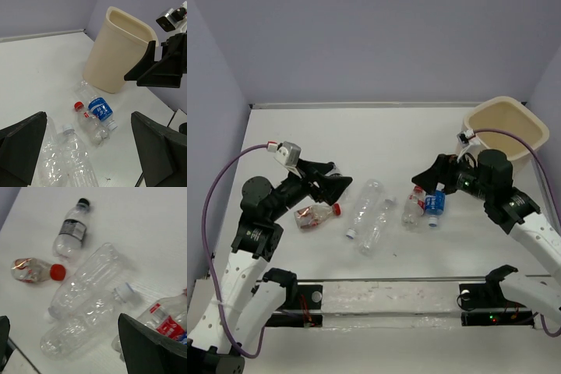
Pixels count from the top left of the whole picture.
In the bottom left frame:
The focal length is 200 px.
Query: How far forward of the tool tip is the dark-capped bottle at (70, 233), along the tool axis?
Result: 298 mm.
